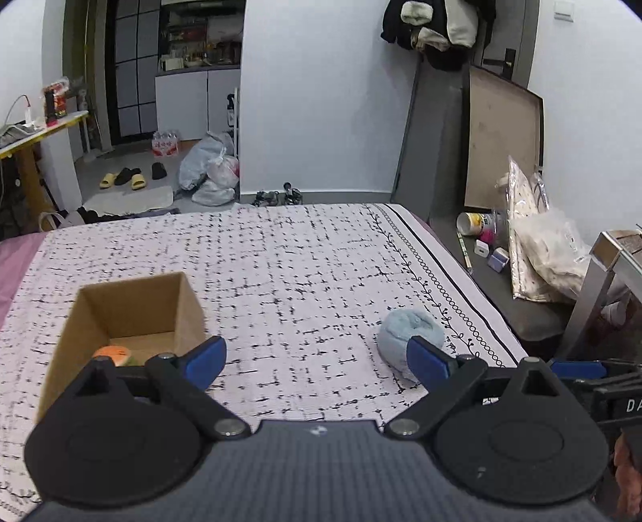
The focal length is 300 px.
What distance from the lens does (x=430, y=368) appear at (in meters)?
0.11

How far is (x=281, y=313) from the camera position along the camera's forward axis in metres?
0.42

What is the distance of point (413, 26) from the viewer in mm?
875

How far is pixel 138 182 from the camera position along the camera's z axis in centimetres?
166.7

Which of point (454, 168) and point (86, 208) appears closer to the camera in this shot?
point (454, 168)

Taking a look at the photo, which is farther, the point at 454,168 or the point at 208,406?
the point at 454,168

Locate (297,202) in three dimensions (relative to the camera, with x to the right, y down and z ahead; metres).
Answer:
(-0.102, -0.325, 1.467)

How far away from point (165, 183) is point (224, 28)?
1707 mm

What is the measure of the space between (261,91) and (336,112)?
15.44 inches

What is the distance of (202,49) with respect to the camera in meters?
2.06

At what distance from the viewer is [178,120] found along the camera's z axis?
2.17m

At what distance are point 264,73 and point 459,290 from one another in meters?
1.28

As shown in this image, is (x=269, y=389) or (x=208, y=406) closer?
(x=208, y=406)

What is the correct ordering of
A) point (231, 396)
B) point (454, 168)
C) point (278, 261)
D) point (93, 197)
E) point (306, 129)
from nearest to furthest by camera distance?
point (231, 396) → point (278, 261) → point (454, 168) → point (306, 129) → point (93, 197)

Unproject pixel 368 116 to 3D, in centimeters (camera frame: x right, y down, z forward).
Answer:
(27.0, -79.7, 141.6)

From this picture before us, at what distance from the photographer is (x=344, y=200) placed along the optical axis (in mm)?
1645

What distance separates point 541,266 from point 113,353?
74.8 centimetres

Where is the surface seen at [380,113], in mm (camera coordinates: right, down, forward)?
(332, -819, 1415)

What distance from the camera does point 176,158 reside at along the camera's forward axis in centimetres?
211.5

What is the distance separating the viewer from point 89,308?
0.963 ft

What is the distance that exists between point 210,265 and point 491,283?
0.55m

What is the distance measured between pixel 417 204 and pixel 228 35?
92.04 inches

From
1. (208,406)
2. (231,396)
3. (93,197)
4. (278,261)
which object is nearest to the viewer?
(208,406)
